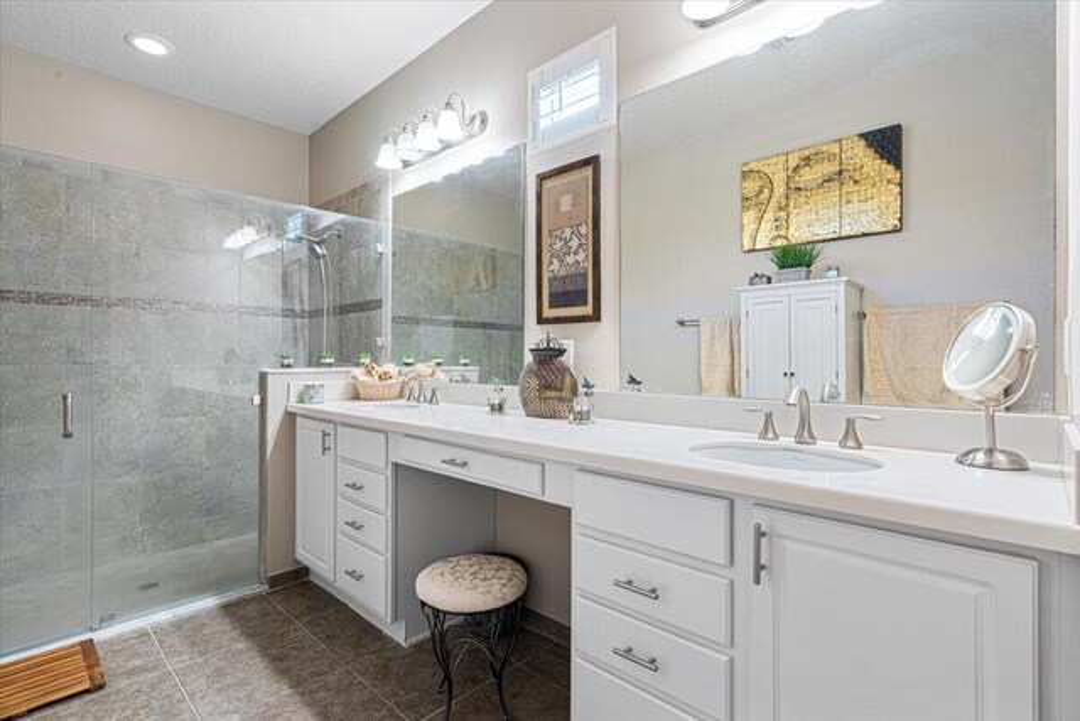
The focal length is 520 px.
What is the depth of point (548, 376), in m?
1.832
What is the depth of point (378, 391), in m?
2.592
